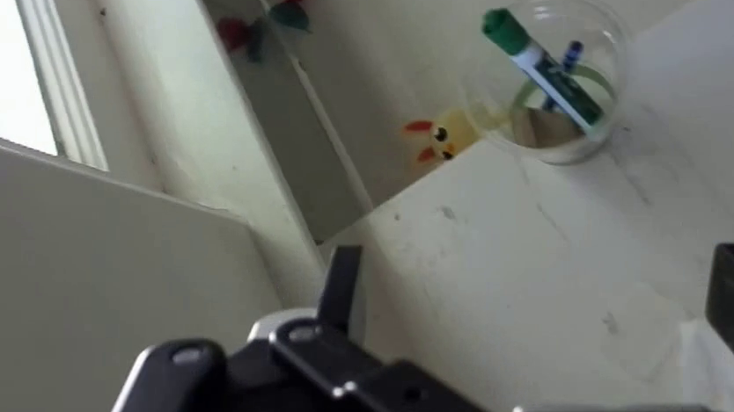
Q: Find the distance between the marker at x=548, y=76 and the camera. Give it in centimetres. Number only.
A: 36.9
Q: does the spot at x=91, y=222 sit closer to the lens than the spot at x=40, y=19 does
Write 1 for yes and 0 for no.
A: 1
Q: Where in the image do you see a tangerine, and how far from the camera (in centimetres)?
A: No tangerine visible.
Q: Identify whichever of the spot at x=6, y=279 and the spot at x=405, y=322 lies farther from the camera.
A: spot at x=405, y=322
